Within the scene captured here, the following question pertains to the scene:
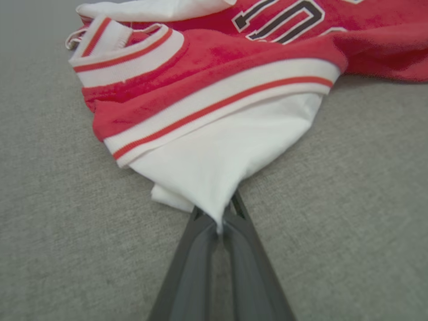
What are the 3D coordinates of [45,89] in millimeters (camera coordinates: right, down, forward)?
(-128, -54, 171)

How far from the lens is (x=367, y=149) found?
12.1 cm

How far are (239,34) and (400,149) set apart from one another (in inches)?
6.09

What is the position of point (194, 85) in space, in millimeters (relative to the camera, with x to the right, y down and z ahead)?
(-10, -41, 124)

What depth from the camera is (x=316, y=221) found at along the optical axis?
0.325 ft

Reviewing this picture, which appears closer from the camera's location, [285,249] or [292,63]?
[285,249]

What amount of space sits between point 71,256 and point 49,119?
98mm

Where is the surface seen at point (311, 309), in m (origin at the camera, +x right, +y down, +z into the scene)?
(0.038, 0.059, 0.081)

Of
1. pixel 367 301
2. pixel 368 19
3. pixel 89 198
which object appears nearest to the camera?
pixel 367 301

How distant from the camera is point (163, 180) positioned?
102 millimetres

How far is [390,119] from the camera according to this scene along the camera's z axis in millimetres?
134

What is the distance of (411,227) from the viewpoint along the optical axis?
0.318 ft

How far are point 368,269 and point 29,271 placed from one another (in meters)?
0.145

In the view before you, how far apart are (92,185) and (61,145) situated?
0.039m

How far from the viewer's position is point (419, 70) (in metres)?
0.153

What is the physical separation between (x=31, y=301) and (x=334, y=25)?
0.251 m

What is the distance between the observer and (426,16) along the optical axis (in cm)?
15.9

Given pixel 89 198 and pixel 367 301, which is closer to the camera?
pixel 367 301

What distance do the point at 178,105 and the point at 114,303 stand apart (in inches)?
3.81

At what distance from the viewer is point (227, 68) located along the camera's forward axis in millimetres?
124

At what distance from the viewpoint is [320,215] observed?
100 millimetres

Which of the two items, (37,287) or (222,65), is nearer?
(37,287)

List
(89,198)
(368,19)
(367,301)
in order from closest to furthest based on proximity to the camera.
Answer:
1. (367,301)
2. (89,198)
3. (368,19)
